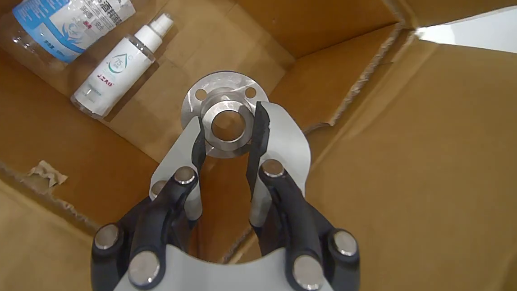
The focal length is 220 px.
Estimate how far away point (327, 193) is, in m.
0.129
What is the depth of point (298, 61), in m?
0.283
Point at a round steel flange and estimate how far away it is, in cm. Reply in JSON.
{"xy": [219, 92], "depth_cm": 12.2}
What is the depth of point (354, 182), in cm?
12.3
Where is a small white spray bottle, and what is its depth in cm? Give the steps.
Position in the image: (131, 56)
Endpoints: (83, 111), (168, 15)
Span in the image = sqrt((168 - 83)^2 + (111 - 15)^2) = 128 px
Real span ≈ 14.1 cm
Depth = focal length * real span / span in the image = 220 * 14.1 / 128 = 24.2 cm
